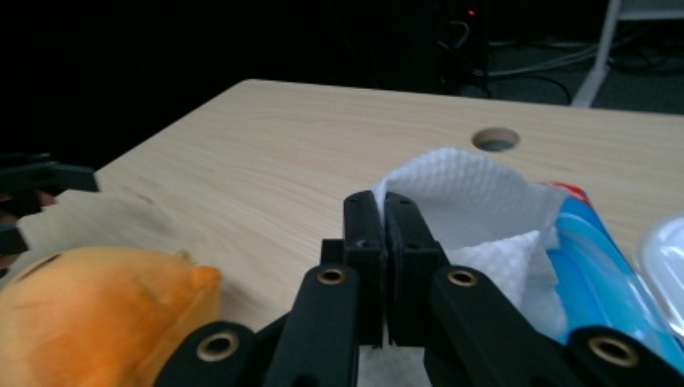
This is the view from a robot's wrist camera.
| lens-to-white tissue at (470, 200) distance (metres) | 0.12 |
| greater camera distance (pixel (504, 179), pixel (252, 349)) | pixel (504, 179) |
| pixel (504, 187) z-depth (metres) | 0.13 |
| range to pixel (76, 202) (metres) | 0.52 |
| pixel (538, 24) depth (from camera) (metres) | 1.94 |
